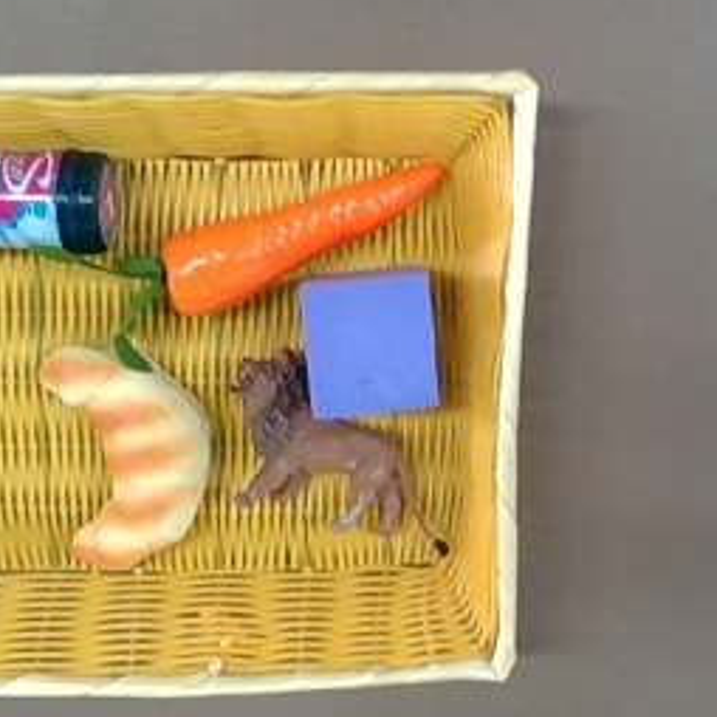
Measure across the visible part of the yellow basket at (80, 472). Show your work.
Real span: about 29.1 cm
Endpoints: (75, 76), (83, 692)
Apparent span = sqrt((83 - 75)^2 + (692 - 76)^2) = 616 px
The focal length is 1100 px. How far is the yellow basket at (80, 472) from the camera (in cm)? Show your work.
Distance = focal length * real span / apparent span = 1100 * 29.1 / 616 = 52.0 cm
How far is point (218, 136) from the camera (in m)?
0.513
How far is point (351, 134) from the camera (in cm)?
51.4
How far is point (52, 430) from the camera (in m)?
0.562
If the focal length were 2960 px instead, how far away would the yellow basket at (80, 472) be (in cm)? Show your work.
Distance = focal length * real span / apparent span = 2960 * 29.1 / 616 = 139.8 cm
